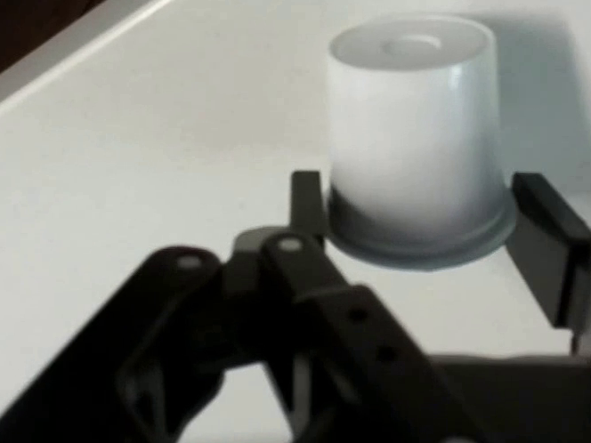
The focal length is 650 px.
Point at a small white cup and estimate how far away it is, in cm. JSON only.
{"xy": [416, 132], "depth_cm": 13.9}
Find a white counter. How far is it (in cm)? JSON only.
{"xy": [122, 176], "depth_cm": 20.2}
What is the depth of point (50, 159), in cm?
19.9
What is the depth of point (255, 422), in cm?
28.3
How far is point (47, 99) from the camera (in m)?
0.186
